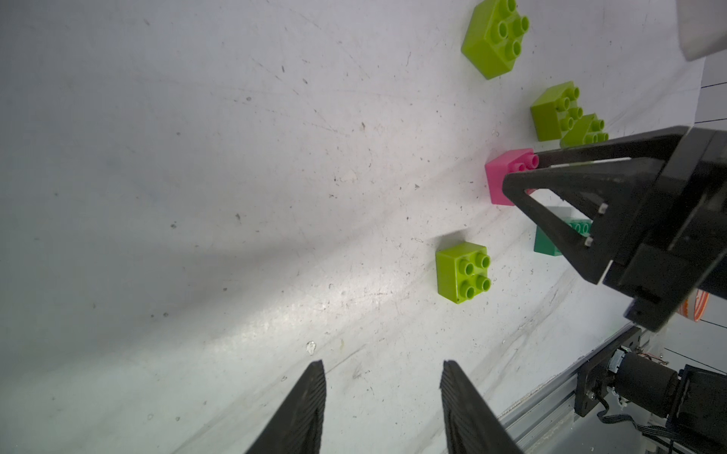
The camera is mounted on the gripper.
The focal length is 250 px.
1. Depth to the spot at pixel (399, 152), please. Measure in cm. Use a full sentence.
The range from the camera to the spot at pixel (399, 152) is 15.7 cm.
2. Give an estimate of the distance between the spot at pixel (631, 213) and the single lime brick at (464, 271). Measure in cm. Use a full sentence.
From the spot at pixel (631, 213) to the single lime brick at (464, 271) it is 8.5 cm.
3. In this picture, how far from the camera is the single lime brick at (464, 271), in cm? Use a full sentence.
From where the picture was taken, the single lime brick at (464, 271) is about 16.7 cm away.
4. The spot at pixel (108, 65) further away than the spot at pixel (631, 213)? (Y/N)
N
